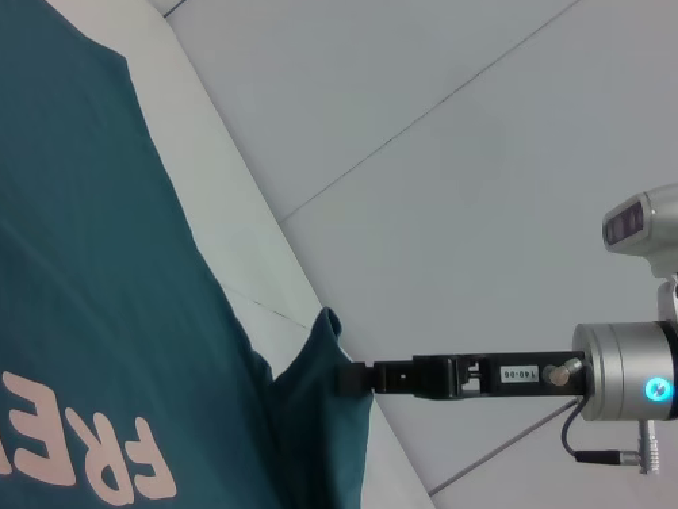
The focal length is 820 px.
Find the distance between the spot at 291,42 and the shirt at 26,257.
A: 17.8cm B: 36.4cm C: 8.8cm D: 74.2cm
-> D: 74.2cm
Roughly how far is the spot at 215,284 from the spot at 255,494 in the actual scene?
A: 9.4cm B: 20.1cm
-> B: 20.1cm
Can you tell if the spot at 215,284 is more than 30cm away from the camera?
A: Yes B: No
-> A: Yes
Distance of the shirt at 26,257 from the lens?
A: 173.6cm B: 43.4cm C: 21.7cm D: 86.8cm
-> B: 43.4cm
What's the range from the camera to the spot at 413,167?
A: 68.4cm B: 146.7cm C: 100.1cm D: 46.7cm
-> C: 100.1cm
